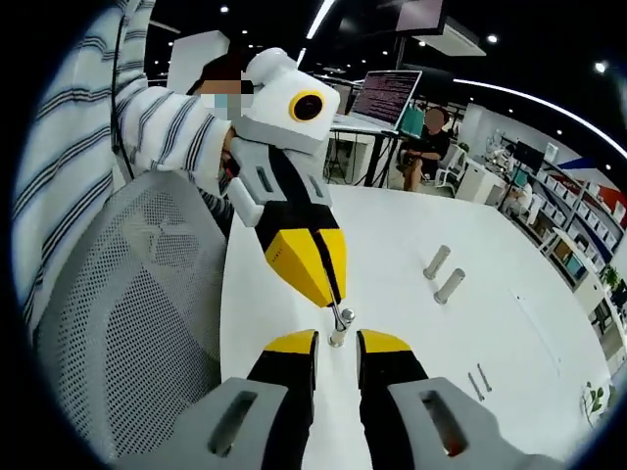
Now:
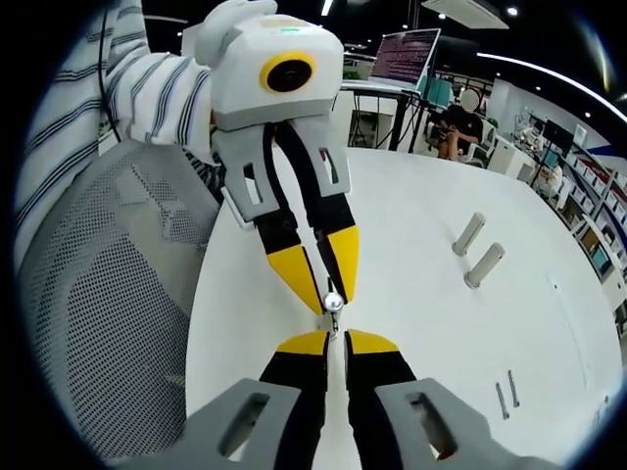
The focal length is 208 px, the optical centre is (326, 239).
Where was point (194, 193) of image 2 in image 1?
[204, 226]
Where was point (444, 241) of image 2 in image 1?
[416, 268]
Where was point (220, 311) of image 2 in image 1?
[243, 331]
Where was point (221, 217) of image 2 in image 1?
[228, 249]
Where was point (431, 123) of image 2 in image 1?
[404, 151]
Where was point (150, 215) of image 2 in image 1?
[171, 246]
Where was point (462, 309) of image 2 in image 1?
[433, 321]
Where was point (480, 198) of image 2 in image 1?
[448, 227]
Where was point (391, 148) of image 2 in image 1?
[367, 180]
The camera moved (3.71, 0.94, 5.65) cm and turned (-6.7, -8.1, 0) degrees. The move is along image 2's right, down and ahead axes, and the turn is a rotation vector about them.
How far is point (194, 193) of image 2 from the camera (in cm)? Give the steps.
Same point in image 1: (204, 226)
Lens distortion: too large to triangulate
Depth ~ 24.1 cm
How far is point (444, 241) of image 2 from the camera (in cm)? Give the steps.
Same point in image 1: (416, 268)
Lens distortion: too large to triangulate
Depth ~ 26.6 cm
